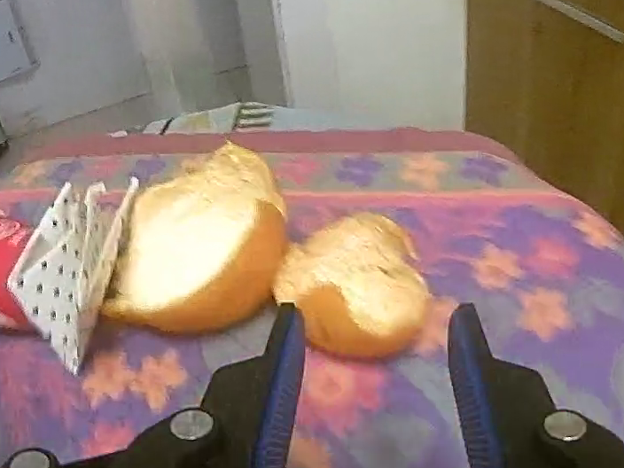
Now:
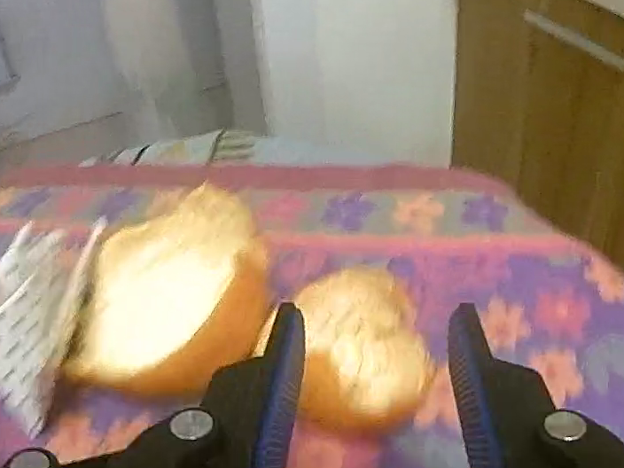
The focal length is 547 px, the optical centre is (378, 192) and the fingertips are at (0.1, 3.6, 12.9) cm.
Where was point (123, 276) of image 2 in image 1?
[155, 228]
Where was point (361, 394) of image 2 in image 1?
[368, 322]
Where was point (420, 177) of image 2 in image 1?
[426, 140]
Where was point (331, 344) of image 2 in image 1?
[341, 280]
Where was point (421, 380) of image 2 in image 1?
[422, 312]
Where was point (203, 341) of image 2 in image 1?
[227, 281]
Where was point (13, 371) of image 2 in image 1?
[54, 314]
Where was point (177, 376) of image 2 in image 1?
[204, 312]
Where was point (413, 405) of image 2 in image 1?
[415, 332]
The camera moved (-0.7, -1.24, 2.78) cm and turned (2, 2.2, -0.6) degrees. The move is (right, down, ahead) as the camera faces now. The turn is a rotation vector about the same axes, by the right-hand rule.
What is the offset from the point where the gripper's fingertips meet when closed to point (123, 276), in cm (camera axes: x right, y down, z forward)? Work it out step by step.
Match in image 1: (155, 228)
Lens distortion: too large to triangulate
Depth by eye ≈ 22.6 cm
Right of the camera ≈ -11.5 cm
Down from the camera ≈ 3.8 cm
From the fingertips = (right, down, depth) − fingertips = (-11.5, 3.8, 22.6) − (0.1, 3.6, 12.9) = (-11.6, 0.2, 9.7) cm
Is that point where the fingertips would close? no
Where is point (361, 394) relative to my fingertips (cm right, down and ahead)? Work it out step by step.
Match in image 1: (368, 322)
Lens distortion: too large to triangulate
Depth by eye ≈ 17.8 cm
Right of the camera ≈ -0.6 cm
Down from the camera ≈ 6.9 cm
From the fingertips = (right, down, depth) − fingertips = (-0.6, 6.9, 17.8) − (0.1, 3.6, 12.9) = (-0.7, 3.3, 4.9) cm
Is that point where the fingertips would close? no
